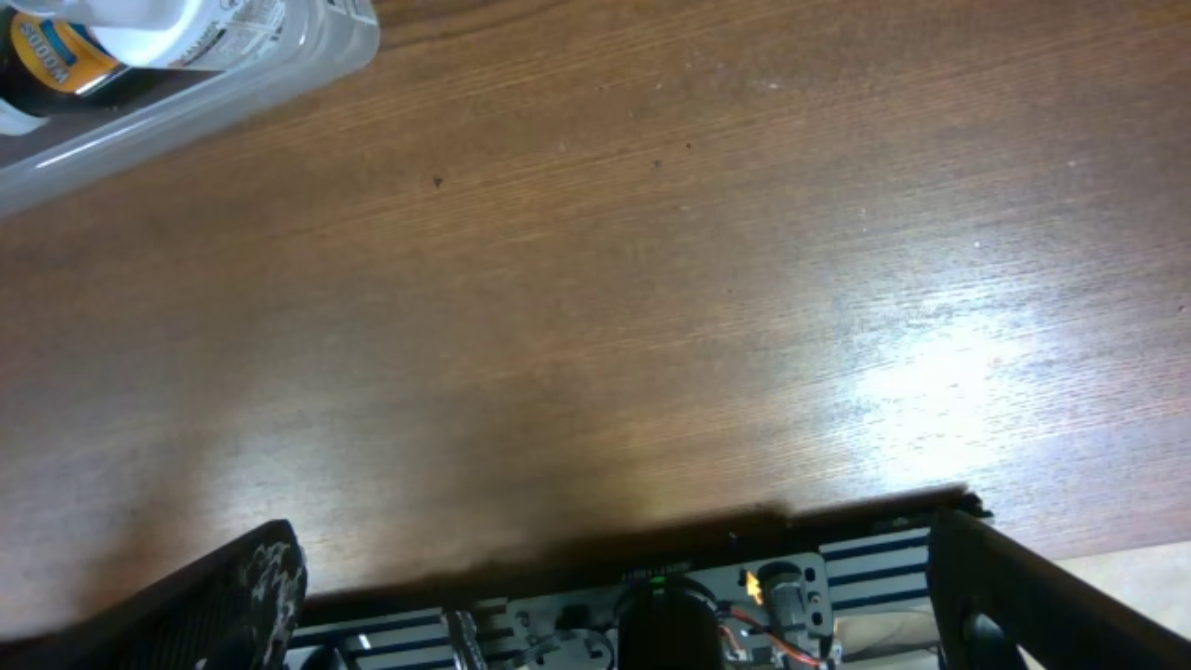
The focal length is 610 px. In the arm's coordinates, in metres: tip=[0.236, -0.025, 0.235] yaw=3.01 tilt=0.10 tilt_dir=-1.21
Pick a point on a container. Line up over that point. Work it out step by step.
Container: at (84, 147)
Going straight down, the gripper lands at: (615, 247)
Error right in the picture ≈ -0.288 m
Error up in the picture ≈ 0.050 m
Picture right, in the arm's axes = (cos(yaw), sin(yaw)) = (cos(3.01), sin(3.01)) = (-0.991, 0.131)
Picture up, in the arm's axes = (-sin(yaw), cos(yaw)) = (-0.131, -0.991)
Move = error right * picture right + error up * picture up = -0.288 * (-0.991, 0.131) + 0.050 * (-0.131, -0.991) = (0.279, -0.087) m
Target = tip + move = (0.236, -0.025) + (0.279, -0.087) = (0.515, -0.112) m
Distance to move = sqrt(0.279^2 + (-0.087)^2) = 0.292 m
Lined up before the move (within 0.02 m)? 0.292 >= 0.02, so no
